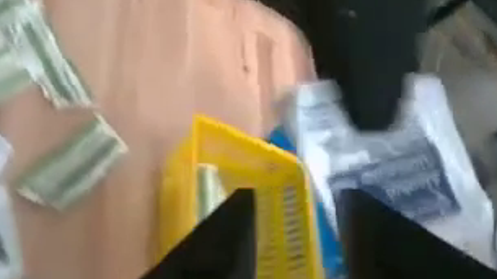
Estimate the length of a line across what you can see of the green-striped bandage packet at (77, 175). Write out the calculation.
Real span ~ 3.3 cm
Endpoints: (57, 149), (89, 191)
Span in the image = sqrt((89 - 57)**2 + (191 - 149)**2) = 53 px
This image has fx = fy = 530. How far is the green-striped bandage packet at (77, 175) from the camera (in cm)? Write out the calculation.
Depth = focal length * real span / span in the image = 530 * 3.3 / 53 = 33.0 cm
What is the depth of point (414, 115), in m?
0.14
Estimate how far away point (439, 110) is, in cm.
13.8
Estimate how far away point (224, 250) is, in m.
0.08
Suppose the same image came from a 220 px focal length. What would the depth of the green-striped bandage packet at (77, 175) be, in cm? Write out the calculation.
Depth = focal length * real span / span in the image = 220 * 3.3 / 53 = 13.7 cm
